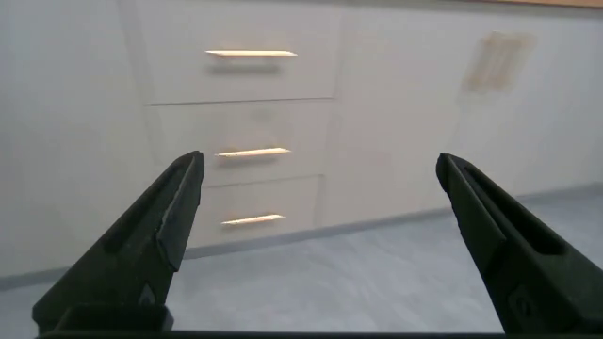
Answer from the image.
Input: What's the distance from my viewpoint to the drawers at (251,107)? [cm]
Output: 68 centimetres.
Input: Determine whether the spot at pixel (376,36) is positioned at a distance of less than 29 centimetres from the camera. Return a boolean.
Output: False
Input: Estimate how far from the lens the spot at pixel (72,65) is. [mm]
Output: 526 millimetres.
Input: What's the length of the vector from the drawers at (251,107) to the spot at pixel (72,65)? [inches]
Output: 13 inches.
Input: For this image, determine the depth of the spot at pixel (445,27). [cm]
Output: 69 centimetres.
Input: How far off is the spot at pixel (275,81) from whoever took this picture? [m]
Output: 0.66 metres.
